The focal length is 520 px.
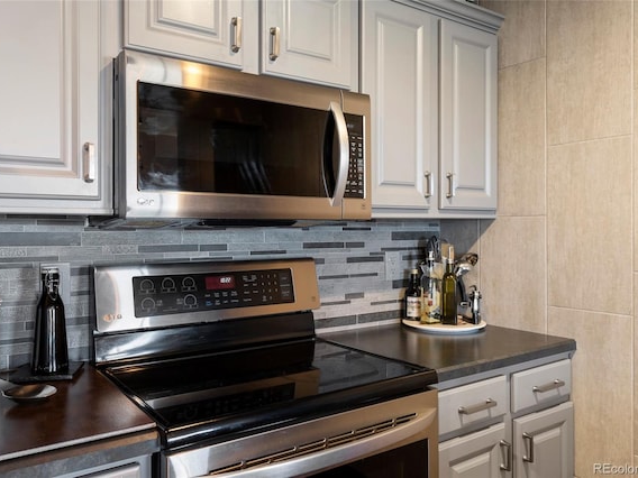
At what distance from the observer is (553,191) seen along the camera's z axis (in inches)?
77.9

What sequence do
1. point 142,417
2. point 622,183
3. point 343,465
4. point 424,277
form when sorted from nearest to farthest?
point 142,417 → point 343,465 → point 622,183 → point 424,277

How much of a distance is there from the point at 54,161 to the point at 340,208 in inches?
30.9

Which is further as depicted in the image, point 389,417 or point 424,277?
point 424,277

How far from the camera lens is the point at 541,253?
202 cm

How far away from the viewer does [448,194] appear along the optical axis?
1.98 meters

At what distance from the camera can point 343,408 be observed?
1263 mm

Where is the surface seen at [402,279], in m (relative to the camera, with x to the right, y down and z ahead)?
(0.36, 0.18, 2.26)

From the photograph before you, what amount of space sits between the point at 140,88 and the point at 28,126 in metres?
0.27

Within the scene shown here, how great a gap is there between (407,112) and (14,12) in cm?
121

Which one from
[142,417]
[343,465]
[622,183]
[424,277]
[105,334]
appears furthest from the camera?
[424,277]

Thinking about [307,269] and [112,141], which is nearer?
[112,141]

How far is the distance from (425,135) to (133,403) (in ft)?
4.31

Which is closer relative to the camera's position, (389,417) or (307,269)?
(389,417)

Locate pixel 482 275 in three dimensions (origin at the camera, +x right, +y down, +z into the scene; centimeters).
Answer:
(69, 16, 224)

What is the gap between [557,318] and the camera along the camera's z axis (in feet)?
6.50

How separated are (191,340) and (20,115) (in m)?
0.79

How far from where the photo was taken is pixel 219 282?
5.55 ft

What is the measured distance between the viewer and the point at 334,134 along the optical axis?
1557 mm

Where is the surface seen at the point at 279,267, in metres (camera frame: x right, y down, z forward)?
(-0.14, 0.10, 1.83)

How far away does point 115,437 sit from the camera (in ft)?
3.22

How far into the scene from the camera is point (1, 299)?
140 cm

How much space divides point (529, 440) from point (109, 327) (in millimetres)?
1399
